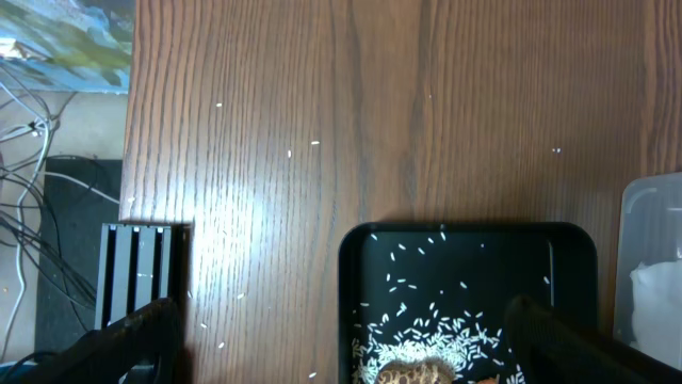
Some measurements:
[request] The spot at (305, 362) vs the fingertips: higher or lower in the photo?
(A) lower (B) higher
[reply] A
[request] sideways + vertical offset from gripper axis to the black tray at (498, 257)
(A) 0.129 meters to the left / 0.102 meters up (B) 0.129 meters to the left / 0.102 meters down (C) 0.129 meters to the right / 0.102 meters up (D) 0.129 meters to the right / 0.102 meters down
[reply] D
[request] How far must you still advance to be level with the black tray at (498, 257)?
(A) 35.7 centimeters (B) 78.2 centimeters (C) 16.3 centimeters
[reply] C
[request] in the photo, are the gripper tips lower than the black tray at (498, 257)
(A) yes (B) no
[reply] A
